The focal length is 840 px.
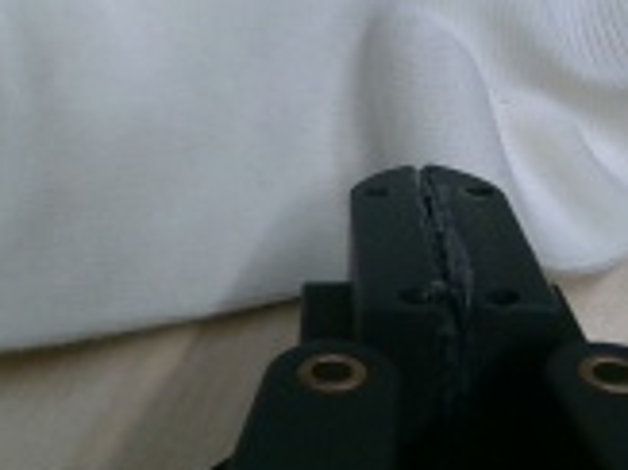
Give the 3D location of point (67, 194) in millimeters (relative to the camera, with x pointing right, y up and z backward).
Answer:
(-29, 5, -98)

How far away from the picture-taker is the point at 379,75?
11.1 centimetres

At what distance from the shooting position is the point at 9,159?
9.7 centimetres

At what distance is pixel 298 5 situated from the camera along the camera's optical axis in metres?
0.118

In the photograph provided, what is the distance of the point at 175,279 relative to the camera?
0.341 ft

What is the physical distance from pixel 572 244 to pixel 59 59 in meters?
0.070

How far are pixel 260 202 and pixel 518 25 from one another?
47 mm

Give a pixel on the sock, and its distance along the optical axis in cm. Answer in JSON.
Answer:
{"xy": [109, 82], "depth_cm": 10.3}

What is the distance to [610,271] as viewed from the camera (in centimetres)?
11.6

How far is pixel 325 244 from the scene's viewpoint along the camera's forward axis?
4.08 inches

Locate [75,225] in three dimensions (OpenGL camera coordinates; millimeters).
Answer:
(-28, 1, -98)

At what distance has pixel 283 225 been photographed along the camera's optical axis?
0.104 metres

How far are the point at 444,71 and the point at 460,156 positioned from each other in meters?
0.013

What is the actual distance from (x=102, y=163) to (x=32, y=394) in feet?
0.105

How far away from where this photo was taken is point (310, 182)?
4.18 inches
